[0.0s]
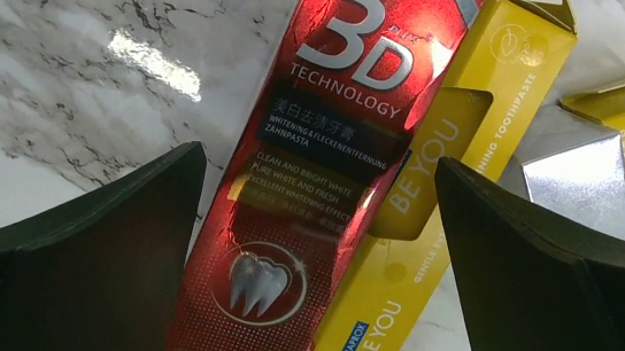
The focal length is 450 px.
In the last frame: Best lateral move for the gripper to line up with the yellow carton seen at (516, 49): right.
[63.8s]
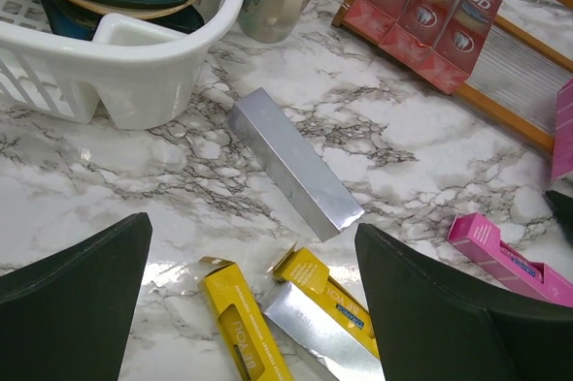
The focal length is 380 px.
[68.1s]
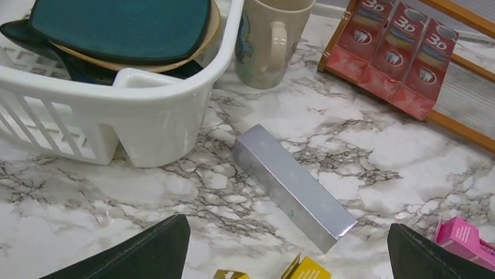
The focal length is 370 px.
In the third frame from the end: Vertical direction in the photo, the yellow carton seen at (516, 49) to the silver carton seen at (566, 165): down.
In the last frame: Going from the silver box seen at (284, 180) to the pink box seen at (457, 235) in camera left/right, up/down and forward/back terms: 216 millimeters to the right, 68 millimeters down and 40 millimeters forward.
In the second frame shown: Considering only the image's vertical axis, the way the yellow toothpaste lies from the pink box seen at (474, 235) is down.
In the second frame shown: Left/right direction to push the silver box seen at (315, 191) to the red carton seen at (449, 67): right.
